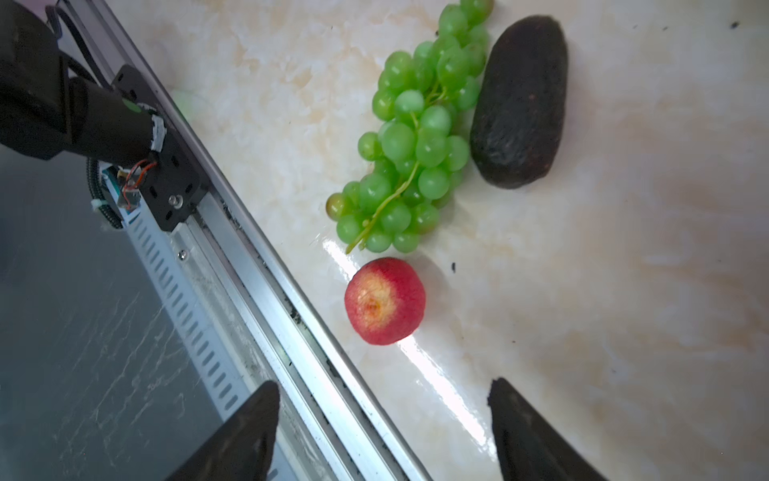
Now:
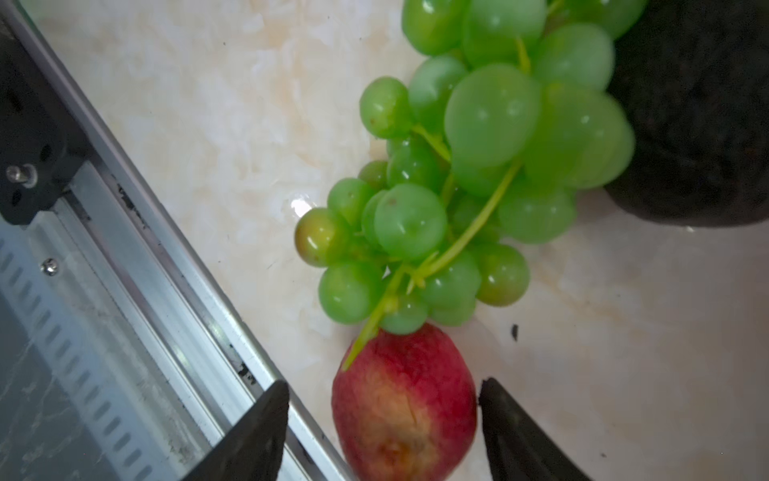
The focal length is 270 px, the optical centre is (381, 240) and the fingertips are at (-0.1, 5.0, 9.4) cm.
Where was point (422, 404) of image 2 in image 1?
[386, 280]
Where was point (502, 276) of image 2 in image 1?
[424, 217]
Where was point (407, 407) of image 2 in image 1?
[379, 282]
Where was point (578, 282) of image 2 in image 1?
[486, 233]
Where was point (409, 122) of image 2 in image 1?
[380, 151]
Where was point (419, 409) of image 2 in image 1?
[384, 282]
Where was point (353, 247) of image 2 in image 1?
[353, 210]
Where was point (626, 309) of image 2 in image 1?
[515, 246]
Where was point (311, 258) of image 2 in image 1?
[333, 217]
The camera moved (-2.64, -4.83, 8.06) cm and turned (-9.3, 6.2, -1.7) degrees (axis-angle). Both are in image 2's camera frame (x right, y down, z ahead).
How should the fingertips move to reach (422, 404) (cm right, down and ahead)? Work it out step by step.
In image 1: (386, 280)
Lens distortion: small
Without the rotation = (386, 280) rotated by (9.3, -6.2, 1.7) degrees = (356, 236)
Disparity in y = 236 - 404 = -168 px
Pixels from centre = 236 - 240 = -4 px
Depth = (focal length * move down - pixels from centre * move ahead) / disparity = (270 * (-4.83) - (-4) * 8.06) / (-168) = (-1304.1 - (-32.24)) / (-168) = -1271.86 / (-168) = 7.6 cm
Right of the camera ≈ 1.1 cm
Down from the camera ≈ 4.3 cm
Offset = (right, down, depth) - fingertips = (1.1, 4.3, 7.6) - (-0.1, 5.0, 9.4) = (1.2, -0.7, -1.8) cm
If I closed now, would that point be between the fingertips? maybe
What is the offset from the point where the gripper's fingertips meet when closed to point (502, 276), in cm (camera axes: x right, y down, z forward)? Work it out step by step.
In image 1: (424, 217)
Lens distortion: small
Without the rotation = (424, 217) rotated by (9.3, -6.2, 1.7) degrees = (396, 173)
Disparity in x = 396 - 502 = -106 px
Pixels from centre = 396 - 381 = 15 px
Depth = (focal length * move right - pixels from centre * move ahead) / disparity = (270 * (-2.64) - 15 * 8.06) / (-106) = (-712.8 - 120.9) / (-106) = -833.7 / (-106) = 7.9 cm
Right of the camera = (x - centre x) * depth / focal length = (502 - 381) * 7.9 / 270 = 3.5 cm
Down from the camera = (y - centre y) * depth / focal length = (276 - 240) * 7.9 / 270 = 1.1 cm
Offset = (right, down, depth) - fingertips = (3.5, 1.1, 7.9) - (-0.1, 5.0, 9.4) = (3.6, -3.9, -1.5) cm
If I closed now, would that point be between the fingertips? no
